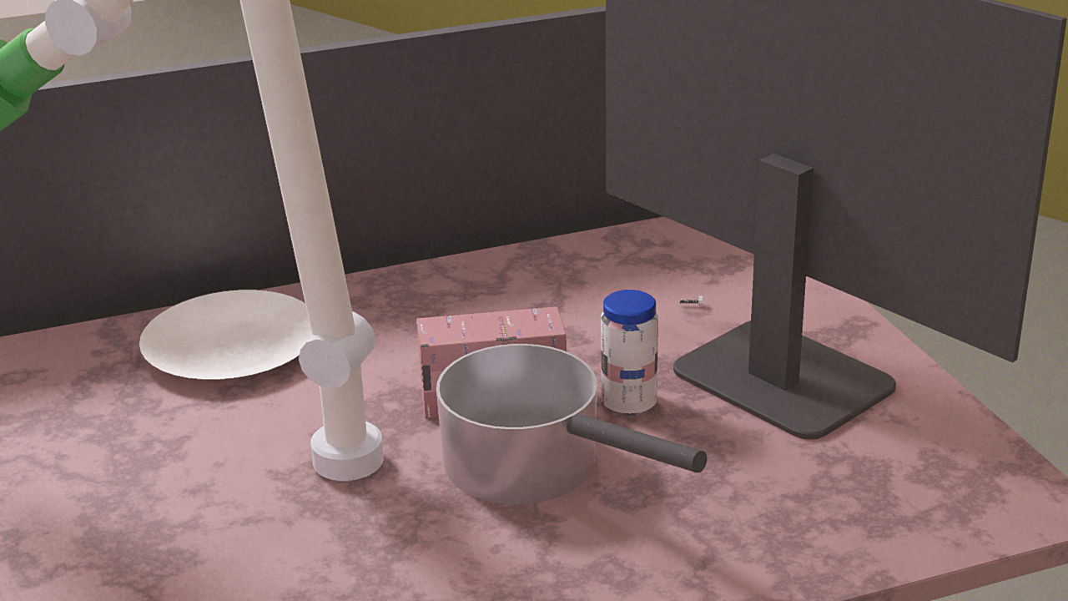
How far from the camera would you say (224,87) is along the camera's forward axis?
1948 millimetres

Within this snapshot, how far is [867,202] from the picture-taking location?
5.374 feet

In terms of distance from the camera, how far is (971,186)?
1.533 metres

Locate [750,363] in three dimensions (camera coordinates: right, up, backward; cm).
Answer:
(25.1, -7.3, -181.8)

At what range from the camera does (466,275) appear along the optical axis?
207.7 centimetres

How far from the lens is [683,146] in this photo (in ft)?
5.953

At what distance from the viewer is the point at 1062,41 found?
1411 mm

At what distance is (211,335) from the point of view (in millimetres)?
1944

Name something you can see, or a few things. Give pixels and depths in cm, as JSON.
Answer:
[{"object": "monitor", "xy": [838, 171], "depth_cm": 165.2}, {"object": "pot", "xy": [531, 400], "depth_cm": 175.8}]

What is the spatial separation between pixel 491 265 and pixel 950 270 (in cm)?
70.3

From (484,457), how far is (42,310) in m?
0.713

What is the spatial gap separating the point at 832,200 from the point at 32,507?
90.6 centimetres

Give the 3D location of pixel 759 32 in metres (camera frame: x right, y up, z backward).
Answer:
(0.240, 0.285, -1.668)

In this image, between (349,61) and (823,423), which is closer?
(823,423)

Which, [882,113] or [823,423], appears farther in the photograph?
[823,423]

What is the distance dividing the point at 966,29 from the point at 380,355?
79.8cm

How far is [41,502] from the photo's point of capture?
1651 millimetres

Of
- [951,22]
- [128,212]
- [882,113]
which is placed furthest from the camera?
[128,212]
